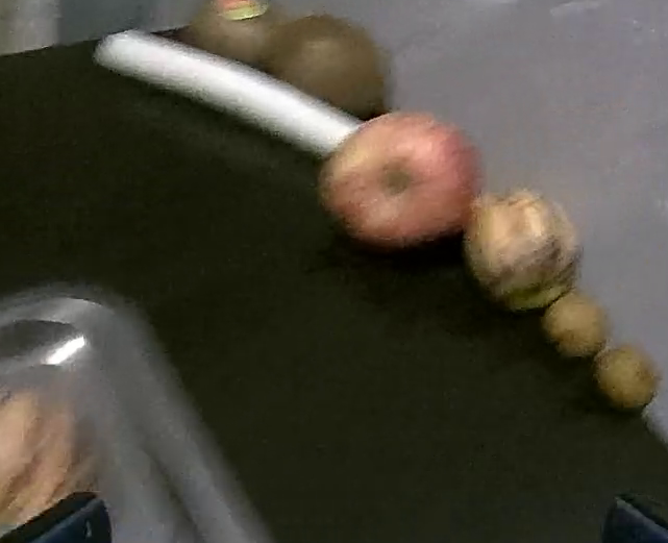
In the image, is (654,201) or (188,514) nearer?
(188,514)

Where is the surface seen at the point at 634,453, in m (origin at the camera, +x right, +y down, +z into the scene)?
(0.130, 0.078, 0.312)

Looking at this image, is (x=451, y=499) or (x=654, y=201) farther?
(x=654, y=201)

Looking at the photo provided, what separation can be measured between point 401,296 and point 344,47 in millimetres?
147

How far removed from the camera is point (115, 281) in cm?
31.6

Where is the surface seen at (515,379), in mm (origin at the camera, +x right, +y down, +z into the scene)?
(78, 47, 327)

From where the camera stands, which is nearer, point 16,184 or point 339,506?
point 339,506

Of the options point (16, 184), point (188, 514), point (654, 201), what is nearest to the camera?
point (188, 514)

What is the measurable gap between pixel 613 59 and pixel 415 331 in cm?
14.6

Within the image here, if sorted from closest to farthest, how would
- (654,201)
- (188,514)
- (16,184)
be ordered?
(188,514)
(654,201)
(16,184)

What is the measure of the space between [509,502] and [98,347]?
0.17m

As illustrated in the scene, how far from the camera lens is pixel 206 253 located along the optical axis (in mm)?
340

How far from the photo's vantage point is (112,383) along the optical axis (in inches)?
10.76

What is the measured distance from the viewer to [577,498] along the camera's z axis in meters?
0.29

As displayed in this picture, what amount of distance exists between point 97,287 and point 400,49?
215mm

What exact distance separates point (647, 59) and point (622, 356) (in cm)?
12.8

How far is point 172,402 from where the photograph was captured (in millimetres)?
265

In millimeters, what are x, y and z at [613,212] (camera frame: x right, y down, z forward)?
(124, -27, 328)

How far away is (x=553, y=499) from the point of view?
0.29m

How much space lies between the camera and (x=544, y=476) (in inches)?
11.60

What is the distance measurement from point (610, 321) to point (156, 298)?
20.4 cm

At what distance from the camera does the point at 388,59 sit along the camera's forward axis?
43.0 cm

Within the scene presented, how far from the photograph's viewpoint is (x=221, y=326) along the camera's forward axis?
31.3 centimetres
